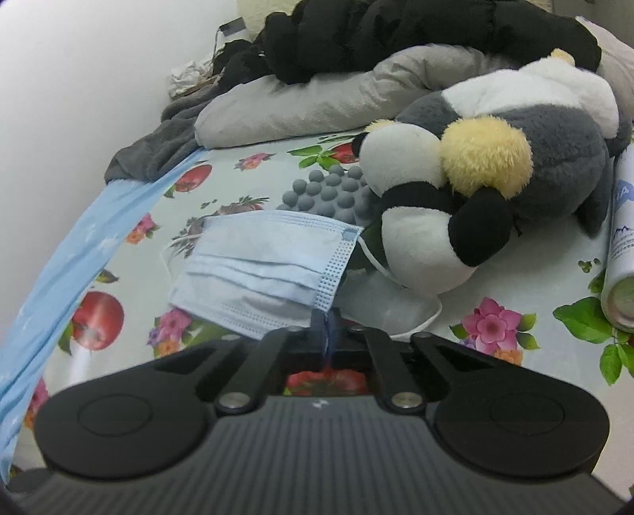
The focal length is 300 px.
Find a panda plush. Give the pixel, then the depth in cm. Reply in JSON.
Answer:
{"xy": [419, 221], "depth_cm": 14.5}

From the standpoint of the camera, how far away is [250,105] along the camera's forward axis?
46.7cm

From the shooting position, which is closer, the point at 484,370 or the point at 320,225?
the point at 484,370

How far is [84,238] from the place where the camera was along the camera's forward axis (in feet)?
1.414

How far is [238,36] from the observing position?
1.435 metres

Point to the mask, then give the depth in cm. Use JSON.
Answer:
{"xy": [269, 261], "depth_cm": 18.2}

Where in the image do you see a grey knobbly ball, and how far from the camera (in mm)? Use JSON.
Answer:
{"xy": [328, 190], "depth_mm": 217}

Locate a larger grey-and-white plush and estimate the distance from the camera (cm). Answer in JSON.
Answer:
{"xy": [546, 131], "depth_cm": 12.0}

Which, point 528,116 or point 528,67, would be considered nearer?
point 528,116

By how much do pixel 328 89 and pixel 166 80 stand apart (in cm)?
143.7

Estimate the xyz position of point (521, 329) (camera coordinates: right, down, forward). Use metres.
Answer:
(0.125, 0.052, 0.148)

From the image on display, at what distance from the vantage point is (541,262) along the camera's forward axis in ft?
0.567

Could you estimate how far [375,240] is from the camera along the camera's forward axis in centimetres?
19.3

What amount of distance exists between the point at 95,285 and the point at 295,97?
397 mm

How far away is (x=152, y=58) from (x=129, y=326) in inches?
63.66

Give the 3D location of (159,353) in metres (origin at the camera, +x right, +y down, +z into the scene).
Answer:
(-0.138, 0.091, 0.212)

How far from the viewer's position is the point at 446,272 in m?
0.141

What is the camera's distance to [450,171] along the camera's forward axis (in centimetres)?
14.4

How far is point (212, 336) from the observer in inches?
8.33

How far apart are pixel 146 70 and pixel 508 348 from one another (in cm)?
177.7

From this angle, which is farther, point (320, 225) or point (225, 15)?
point (225, 15)

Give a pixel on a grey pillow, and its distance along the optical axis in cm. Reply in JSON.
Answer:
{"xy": [300, 106], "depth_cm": 40.9}
